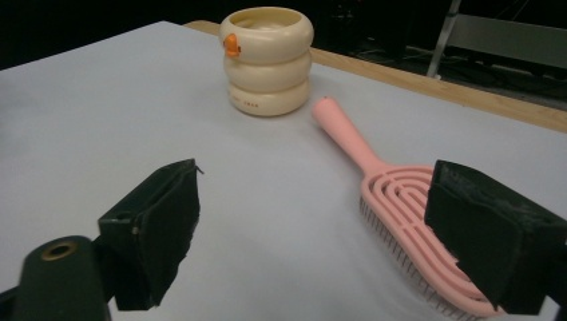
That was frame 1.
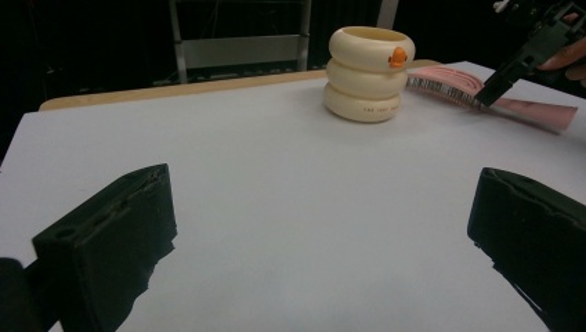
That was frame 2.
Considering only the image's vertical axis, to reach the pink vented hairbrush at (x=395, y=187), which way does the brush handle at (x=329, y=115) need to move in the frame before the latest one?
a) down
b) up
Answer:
a)
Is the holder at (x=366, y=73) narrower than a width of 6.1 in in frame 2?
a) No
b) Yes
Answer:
b)
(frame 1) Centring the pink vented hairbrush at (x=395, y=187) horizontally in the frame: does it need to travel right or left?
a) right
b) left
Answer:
b)
